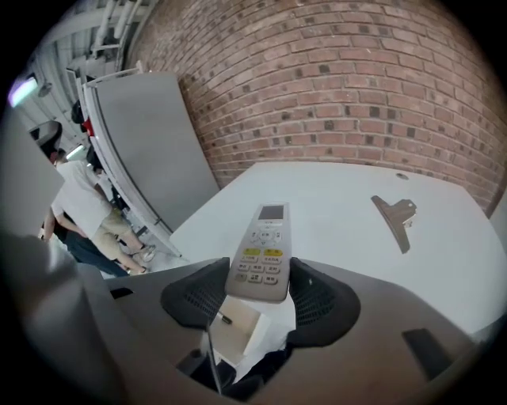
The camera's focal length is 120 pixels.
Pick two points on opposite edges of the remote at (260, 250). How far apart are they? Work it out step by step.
True span ≈ 4.7 cm
Edge pixels: (238, 248), (291, 253)
Span in pixels = sqrt((291 - 238)^2 + (253 - 248)^2) = 53 px
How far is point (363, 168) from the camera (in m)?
0.397
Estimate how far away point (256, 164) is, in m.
0.679
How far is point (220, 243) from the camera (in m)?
0.283
